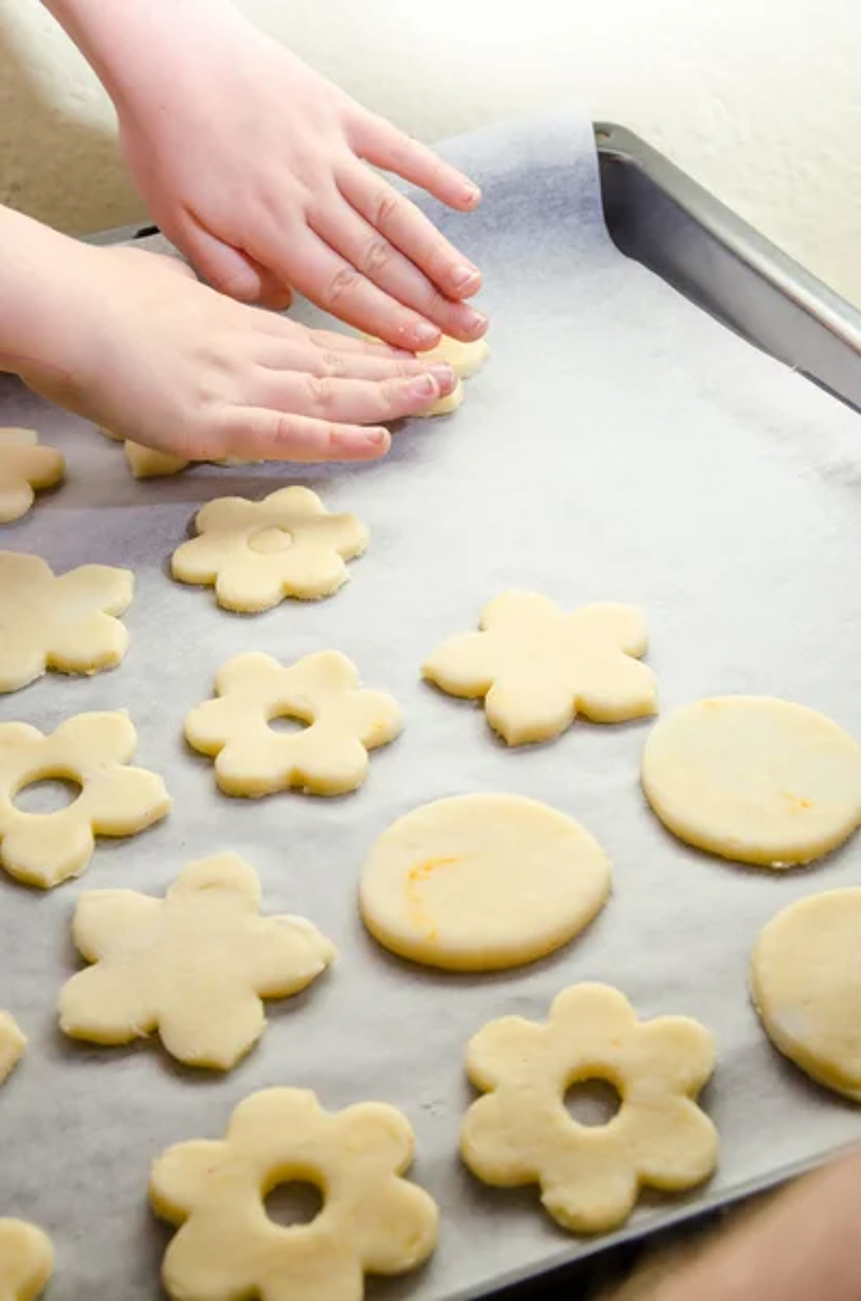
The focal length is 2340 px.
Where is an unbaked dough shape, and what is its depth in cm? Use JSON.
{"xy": [187, 963], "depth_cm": 54.6}
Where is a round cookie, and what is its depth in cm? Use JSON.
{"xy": [482, 883], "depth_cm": 55.9}
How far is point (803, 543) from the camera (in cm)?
65.1
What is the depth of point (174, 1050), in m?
0.529
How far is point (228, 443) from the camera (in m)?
0.682
